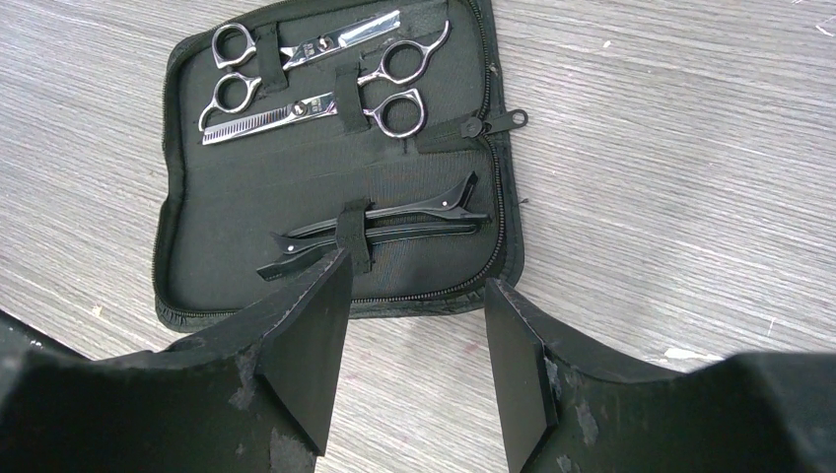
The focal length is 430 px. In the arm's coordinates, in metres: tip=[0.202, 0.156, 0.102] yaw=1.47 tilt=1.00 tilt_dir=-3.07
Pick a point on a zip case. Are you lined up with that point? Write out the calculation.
Zip case: pixel (338, 122)
Going straight down, the gripper lands at: (443, 284)
Gap right in the image ≈ -0.068 m
Gap up in the image ≈ 0.093 m
Image right, in the arm's axes = (cos(yaw), sin(yaw)) = (cos(1.47), sin(1.47)) = (0.101, 0.995)
Image up, in the arm's axes = (-sin(yaw), cos(yaw)) = (-0.995, 0.101)
Move = gap right * image right + gap up * image up = -0.068 * (0.101, 0.995) + 0.093 * (-0.995, 0.101) = (-0.099, -0.058) m
Target = tip + move = (0.202, 0.156) + (-0.099, -0.058) = (0.103, 0.098) m
Length of the move = sqrt((-0.099)^2 + (-0.058)^2) = 0.115 m
Lined up (within 0.02 m)? 0.115 >= 0.02, so no
